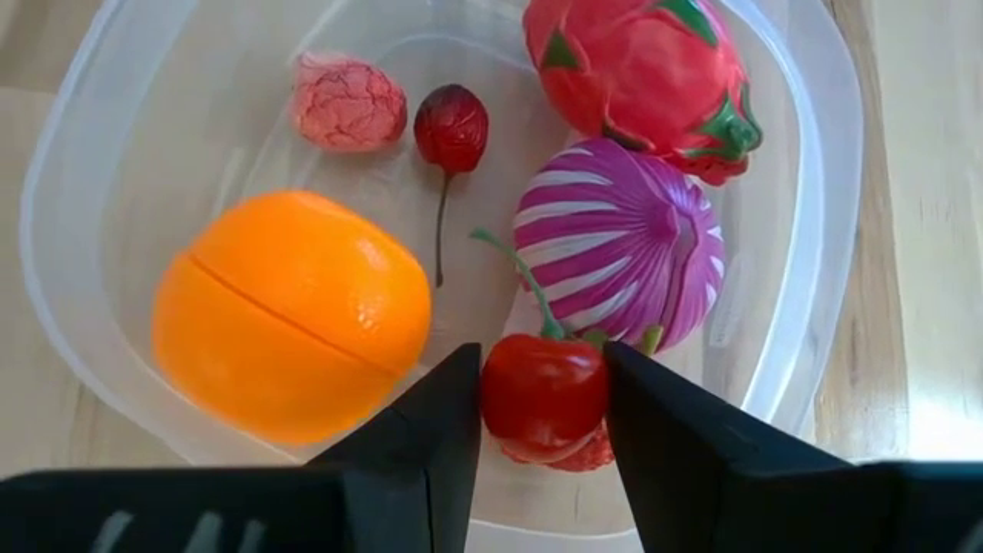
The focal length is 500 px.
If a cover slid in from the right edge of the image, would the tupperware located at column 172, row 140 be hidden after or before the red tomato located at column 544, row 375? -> after
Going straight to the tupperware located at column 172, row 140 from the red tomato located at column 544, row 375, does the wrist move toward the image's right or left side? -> left
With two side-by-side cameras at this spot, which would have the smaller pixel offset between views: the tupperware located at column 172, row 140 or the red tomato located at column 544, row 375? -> the tupperware
